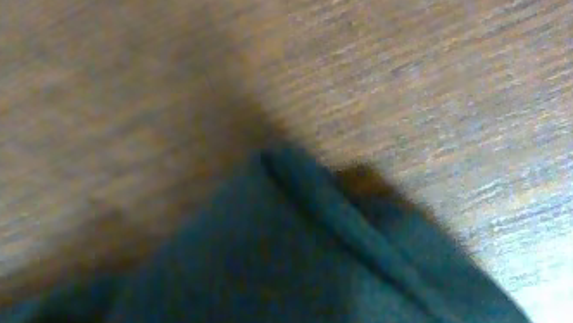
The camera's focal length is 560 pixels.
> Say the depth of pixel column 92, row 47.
9.1 cm
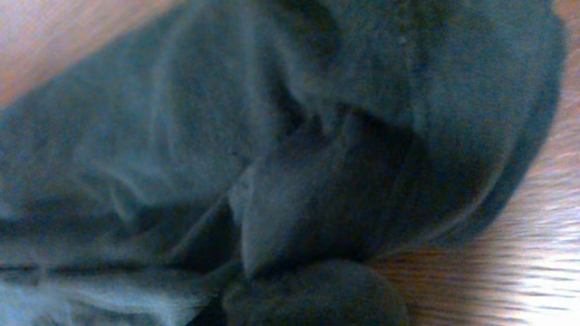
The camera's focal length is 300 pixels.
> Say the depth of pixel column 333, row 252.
10.2 cm
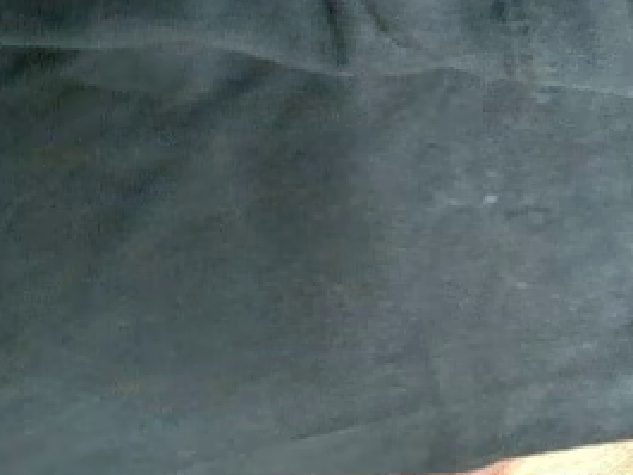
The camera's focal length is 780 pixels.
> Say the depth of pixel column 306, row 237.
22.5 cm
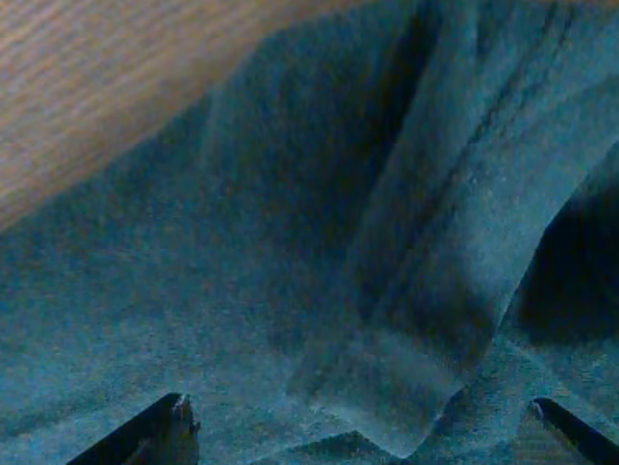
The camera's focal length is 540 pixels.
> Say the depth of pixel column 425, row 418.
10.8 cm
